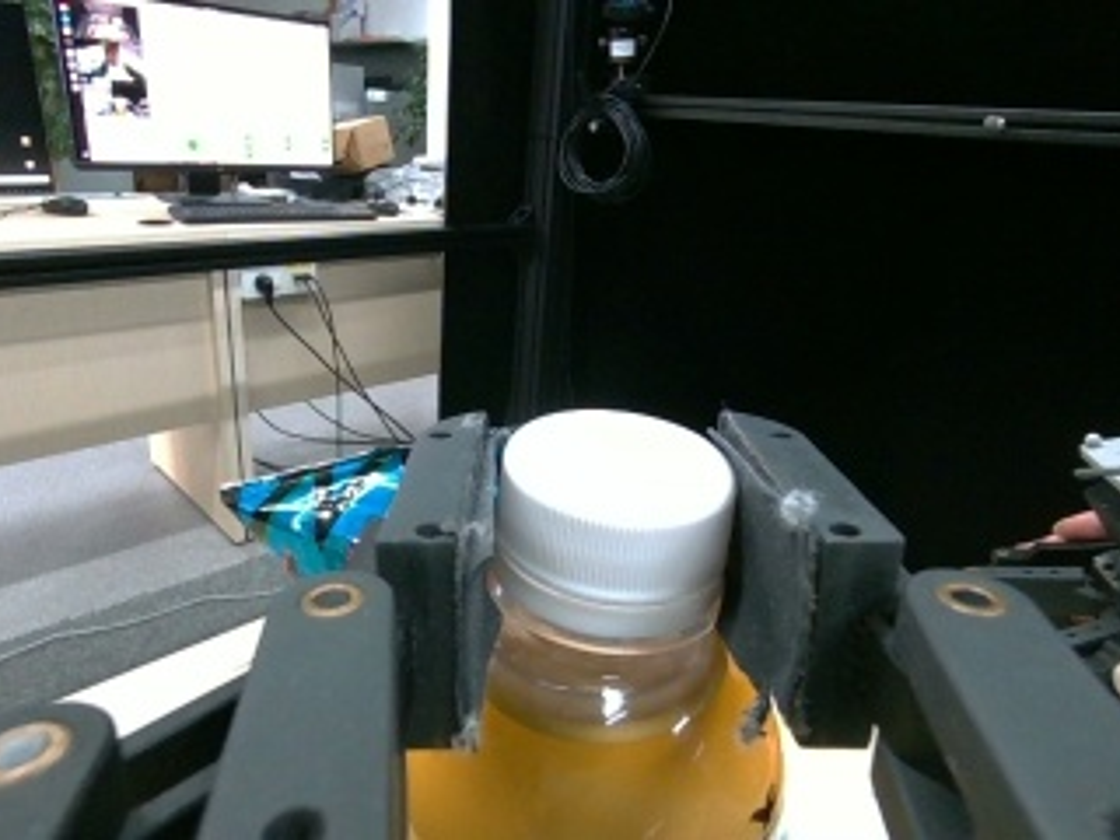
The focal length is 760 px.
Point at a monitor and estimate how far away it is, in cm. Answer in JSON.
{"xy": [194, 78], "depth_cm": 169.9}
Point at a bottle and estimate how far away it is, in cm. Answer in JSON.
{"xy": [628, 750], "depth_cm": 8.4}
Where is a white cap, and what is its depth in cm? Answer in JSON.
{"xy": [649, 582], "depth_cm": 8.0}
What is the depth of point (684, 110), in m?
1.26
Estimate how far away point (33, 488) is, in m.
1.99
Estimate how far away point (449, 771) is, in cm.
8.8
